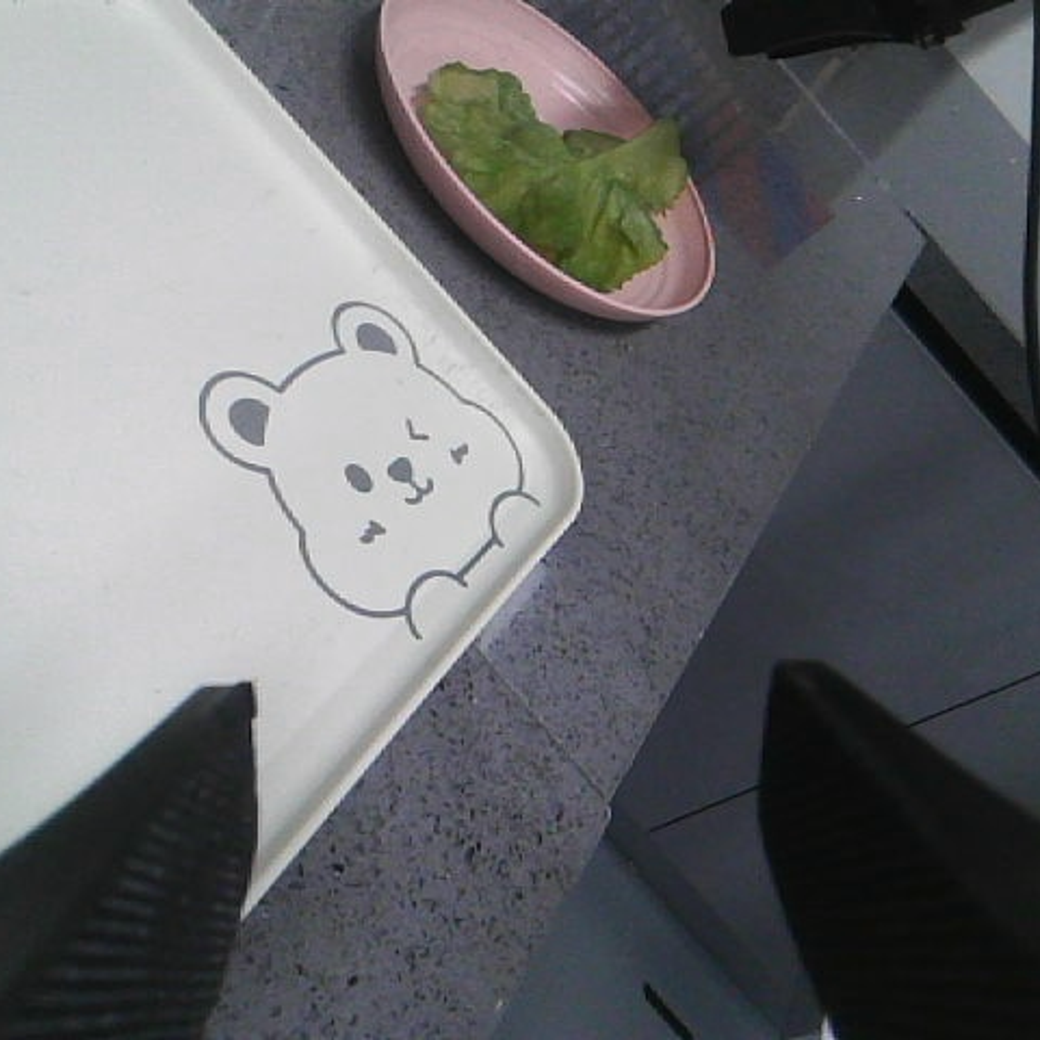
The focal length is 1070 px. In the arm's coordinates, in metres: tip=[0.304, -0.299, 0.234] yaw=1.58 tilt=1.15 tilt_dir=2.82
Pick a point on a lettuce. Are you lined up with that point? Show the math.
Lettuce: pixel (551, 176)
Going straight down, the gripper lands at: (26, 1004)
Gap right in the picture: about 0.129 m
Gap up in the picture: about 0.350 m
Picture right, in the arm's axes = (cos(yaw), sin(yaw)) = (cos(1.58), sin(1.58)) = (-0.009, 1.000)
Picture up, in the arm's axes = (-sin(yaw), cos(yaw)) = (-1.000, -0.009)
Move = gap right * picture right + gap up * picture up = 0.129 * (-0.009, 1.000) + 0.350 * (-1.000, -0.009) = (-0.351, 0.126) m
Target = tip + move = (0.304, -0.299) + (-0.351, 0.126) = (-0.047, -0.173) m
Length of the move = sqrt((-0.351)^2 + 0.126^2) = 0.373 m
Lined up (within 0.02 m)? 0.373 >= 0.02, so no
